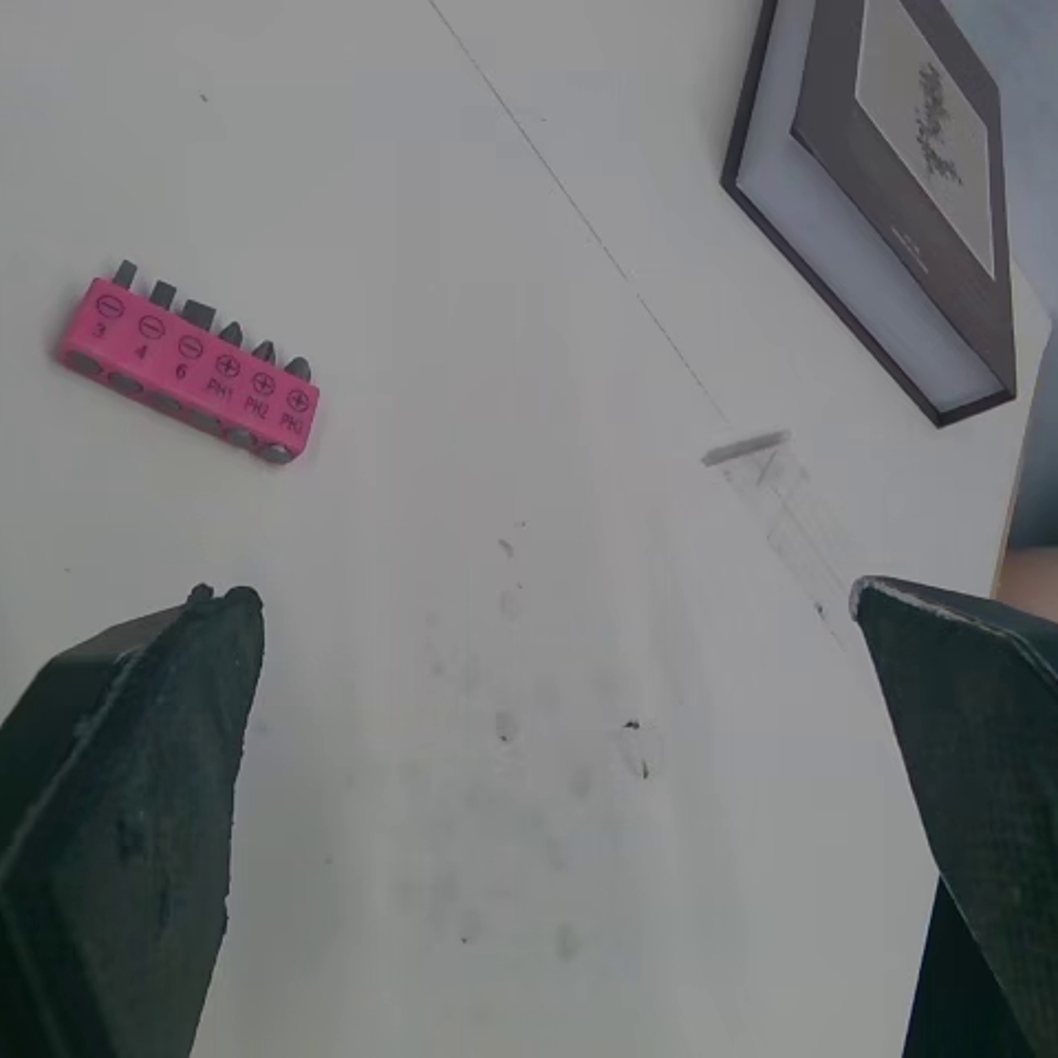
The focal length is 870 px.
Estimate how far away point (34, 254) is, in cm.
15.1
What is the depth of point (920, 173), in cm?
40.4
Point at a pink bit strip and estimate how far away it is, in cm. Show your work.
Position in the image: (195, 366)
Endpoints: (78, 305), (314, 424)
Apparent span = √((314 - 78)² + (424 - 305)²) = 264 px
Actual span ≈ 4.7 cm
Depth = focal length · actual span / apparent span = 870 · 4.7 / 264 = 15.5 cm
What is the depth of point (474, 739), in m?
0.18
